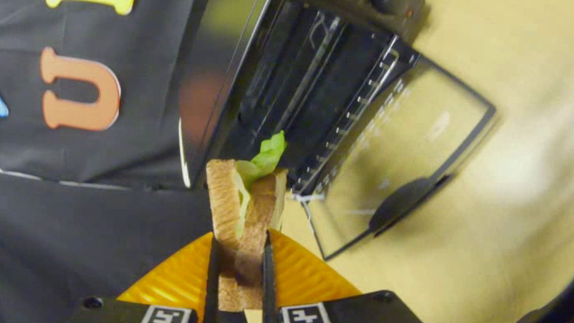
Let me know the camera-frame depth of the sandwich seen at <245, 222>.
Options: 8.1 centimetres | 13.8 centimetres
13.8 centimetres
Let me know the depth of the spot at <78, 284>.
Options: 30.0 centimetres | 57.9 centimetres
57.9 centimetres
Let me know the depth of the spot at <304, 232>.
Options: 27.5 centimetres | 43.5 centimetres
43.5 centimetres
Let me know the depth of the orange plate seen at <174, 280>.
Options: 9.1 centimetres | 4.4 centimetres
9.1 centimetres
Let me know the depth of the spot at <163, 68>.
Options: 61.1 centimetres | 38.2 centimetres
61.1 centimetres
